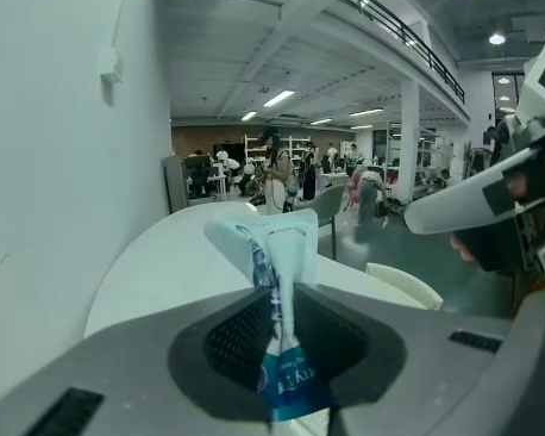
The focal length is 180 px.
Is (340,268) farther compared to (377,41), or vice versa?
(377,41)

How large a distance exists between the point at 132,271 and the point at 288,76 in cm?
387.5

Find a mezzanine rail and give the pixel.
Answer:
(401,30)

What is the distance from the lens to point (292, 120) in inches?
180.80

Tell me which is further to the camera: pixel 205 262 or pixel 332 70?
pixel 332 70

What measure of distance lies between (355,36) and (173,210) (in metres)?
2.777

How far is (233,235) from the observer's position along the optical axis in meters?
0.128

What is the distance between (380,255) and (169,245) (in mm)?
1897

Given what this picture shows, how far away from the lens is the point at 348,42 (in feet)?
4.614

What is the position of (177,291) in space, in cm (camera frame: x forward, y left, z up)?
(35.5, 20.1, -16.0)

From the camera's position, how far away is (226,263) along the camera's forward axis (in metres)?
0.458

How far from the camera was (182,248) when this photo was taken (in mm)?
527

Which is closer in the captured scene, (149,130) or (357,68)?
(149,130)

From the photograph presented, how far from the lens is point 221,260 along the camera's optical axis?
1.556 feet

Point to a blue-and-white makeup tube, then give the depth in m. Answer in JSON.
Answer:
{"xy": [280, 306], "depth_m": 0.110}

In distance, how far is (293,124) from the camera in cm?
463.2

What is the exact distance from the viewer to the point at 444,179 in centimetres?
296.1

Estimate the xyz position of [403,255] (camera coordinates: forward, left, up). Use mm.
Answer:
(1652, -1391, -433)

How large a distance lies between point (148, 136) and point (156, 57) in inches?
26.96
